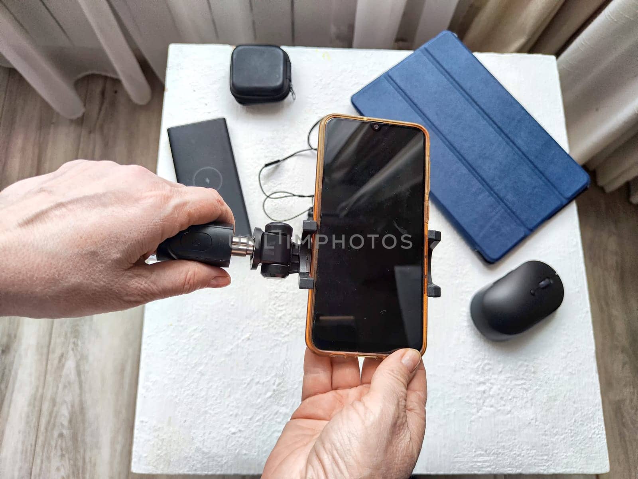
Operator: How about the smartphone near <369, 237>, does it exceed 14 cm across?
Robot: No
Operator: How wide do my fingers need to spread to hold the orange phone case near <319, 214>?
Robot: About 8.0 cm.
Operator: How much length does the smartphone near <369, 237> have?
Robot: Best guess, 17.6 cm.
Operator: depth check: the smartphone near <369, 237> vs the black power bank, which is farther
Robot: The farther one is the black power bank.
